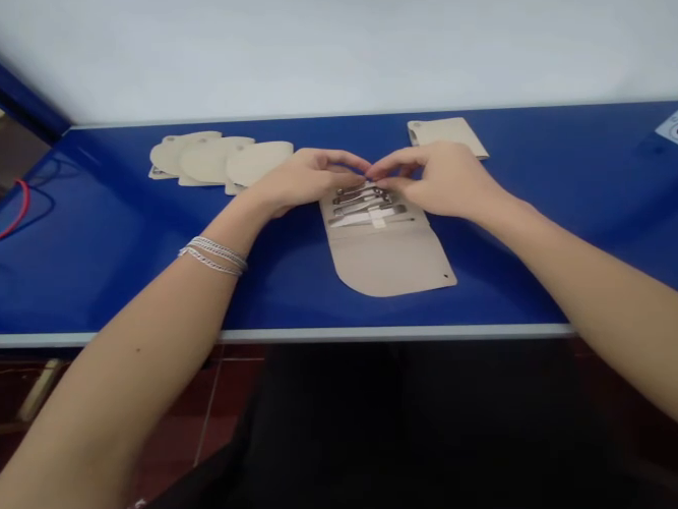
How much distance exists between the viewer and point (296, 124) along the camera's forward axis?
459 millimetres

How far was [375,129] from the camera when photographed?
44.7cm

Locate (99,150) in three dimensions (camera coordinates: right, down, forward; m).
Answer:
(-0.387, -0.225, 0.506)

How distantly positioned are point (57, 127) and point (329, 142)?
398 millimetres

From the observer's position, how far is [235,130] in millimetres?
471

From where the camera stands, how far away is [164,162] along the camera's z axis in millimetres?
384

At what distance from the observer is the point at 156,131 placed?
19.10 inches

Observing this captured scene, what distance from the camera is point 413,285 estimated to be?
11.03 inches

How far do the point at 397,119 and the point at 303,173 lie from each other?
0.262 m

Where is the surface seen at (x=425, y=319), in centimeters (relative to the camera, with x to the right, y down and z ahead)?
(7.1, 6.9, 27.1)

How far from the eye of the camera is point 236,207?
10.57 inches

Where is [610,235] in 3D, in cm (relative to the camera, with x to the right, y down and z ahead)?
(47.8, -4.5, 55.1)

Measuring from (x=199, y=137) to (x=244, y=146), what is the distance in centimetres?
7.1

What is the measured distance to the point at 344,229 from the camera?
320 millimetres

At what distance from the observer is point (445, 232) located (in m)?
0.303
